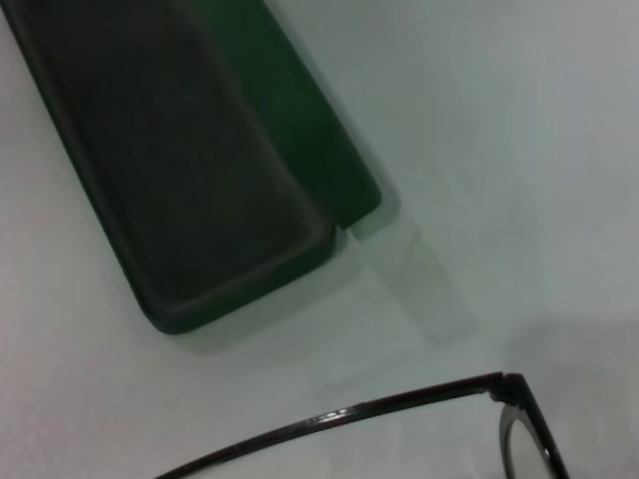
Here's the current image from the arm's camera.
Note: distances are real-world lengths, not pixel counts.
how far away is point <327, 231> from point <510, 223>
Straight line: 6.7 centimeters.
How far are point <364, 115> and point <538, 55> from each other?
~7.7 centimeters
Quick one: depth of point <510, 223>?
27.3 centimeters, roughly.
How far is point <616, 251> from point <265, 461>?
~14.1 centimeters
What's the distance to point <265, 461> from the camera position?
Looks like 24.3 centimeters.
